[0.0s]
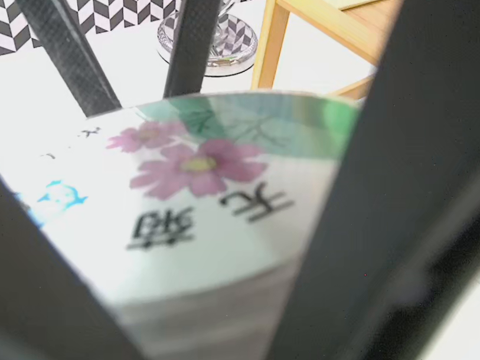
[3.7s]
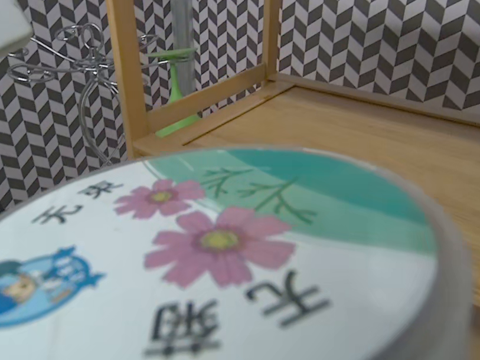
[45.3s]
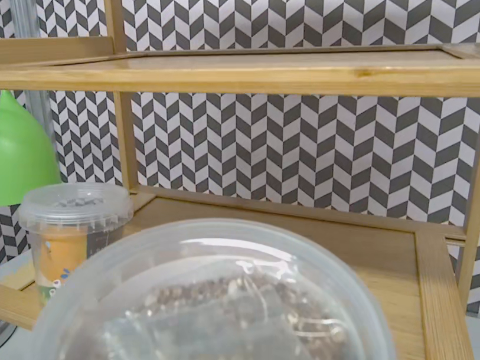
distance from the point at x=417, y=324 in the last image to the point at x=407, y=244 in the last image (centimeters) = 10.0
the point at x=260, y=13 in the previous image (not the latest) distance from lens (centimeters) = 71.1
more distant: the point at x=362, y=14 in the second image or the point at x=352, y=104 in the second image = point at x=362, y=14 in the second image
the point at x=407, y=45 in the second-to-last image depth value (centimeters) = 59.9
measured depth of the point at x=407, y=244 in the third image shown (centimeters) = 34.3
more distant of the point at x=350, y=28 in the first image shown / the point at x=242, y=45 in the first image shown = point at x=242, y=45 in the first image shown
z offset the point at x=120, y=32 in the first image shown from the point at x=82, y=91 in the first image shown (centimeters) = 43.8
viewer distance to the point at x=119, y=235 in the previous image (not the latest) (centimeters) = 8.3
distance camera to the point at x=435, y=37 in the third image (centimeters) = 50.2
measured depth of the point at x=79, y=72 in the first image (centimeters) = 9.7
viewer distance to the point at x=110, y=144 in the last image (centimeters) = 68.1
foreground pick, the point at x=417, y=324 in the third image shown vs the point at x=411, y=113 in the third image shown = point at x=417, y=324 in the third image shown
